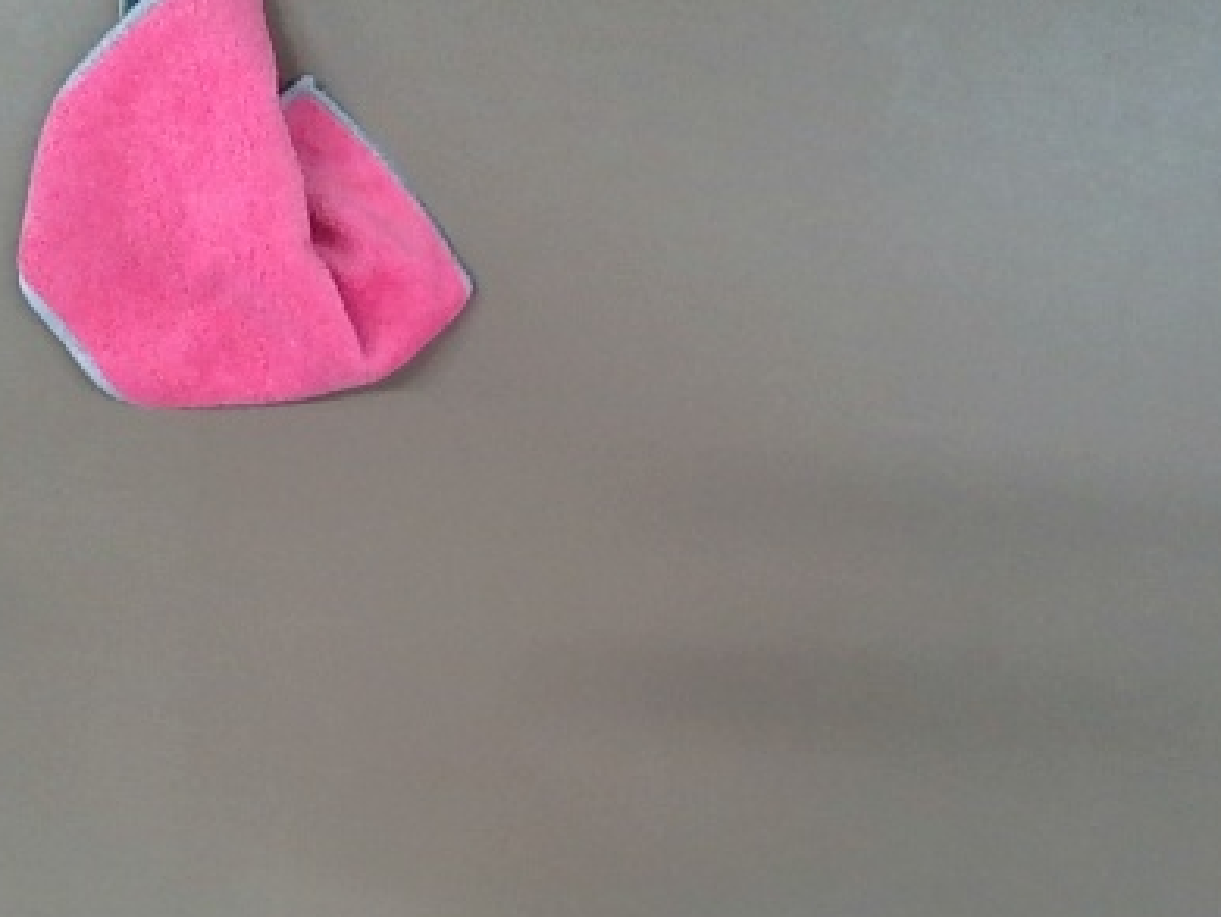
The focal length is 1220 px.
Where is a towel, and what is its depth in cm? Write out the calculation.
Position in the image: (226, 251)
Opposite edges: (86, 57), (323, 391)
Size in pixels = √((323 − 86)² + (391 − 57)²) = 410 px
Actual size ≈ 16.9 cm
Depth = focal length × actual size / size in pixels = 1220 × 16.9 / 410 = 50.3 cm
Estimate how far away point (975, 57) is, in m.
0.523
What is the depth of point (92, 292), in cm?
53.4
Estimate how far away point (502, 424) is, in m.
0.568
